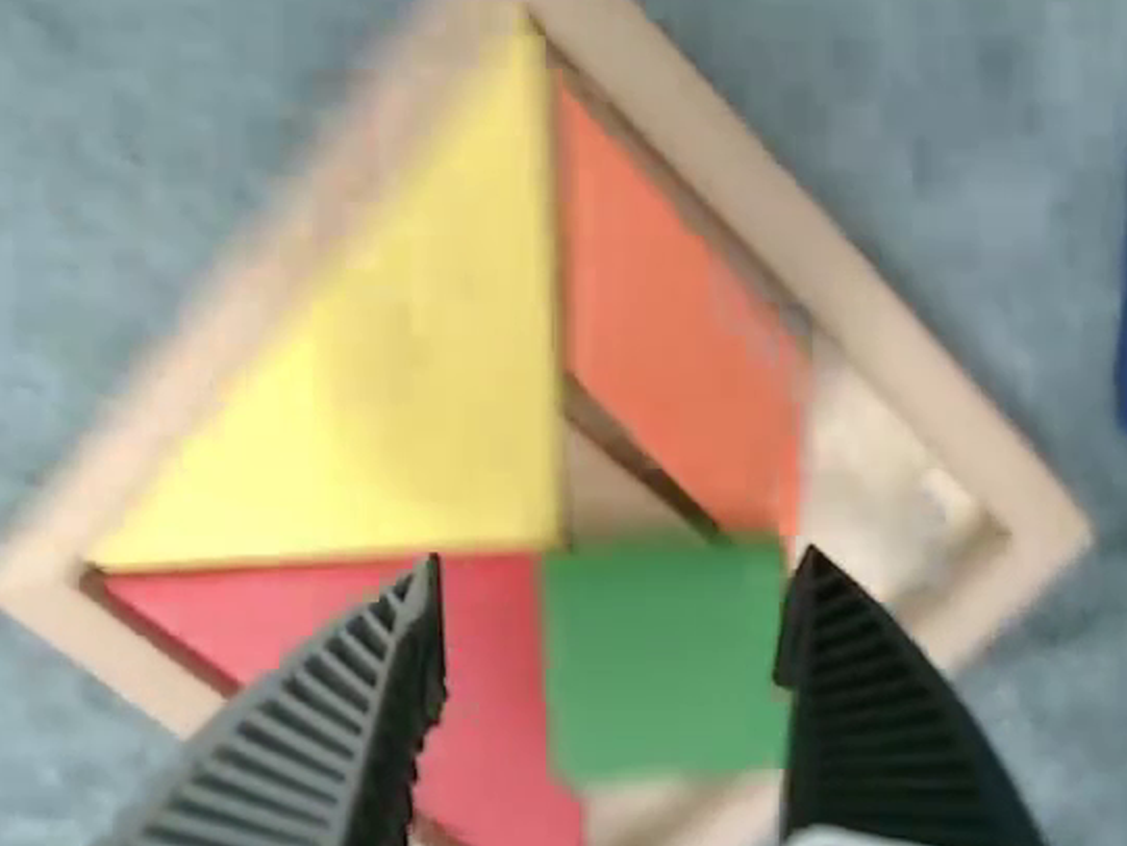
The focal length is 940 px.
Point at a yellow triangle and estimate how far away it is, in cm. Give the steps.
Pixel: (394, 421)
Endpoints: (309, 293), (559, 491)
Apparent span = sqrt((559 - 309)**2 + (491 - 293)**2) = 319 px
Real span ~ 4.5 cm
Depth = focal length * real span / apparent span = 940 * 4.5 / 319 = 13.3 cm
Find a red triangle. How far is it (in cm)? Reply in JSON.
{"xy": [488, 786], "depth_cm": 15.5}
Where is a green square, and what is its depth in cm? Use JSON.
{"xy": [659, 626], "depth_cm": 14.2}
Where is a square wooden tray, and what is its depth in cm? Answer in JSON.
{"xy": [905, 432], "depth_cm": 14.7}
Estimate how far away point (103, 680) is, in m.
0.144
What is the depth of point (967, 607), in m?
0.149
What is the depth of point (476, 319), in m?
0.131
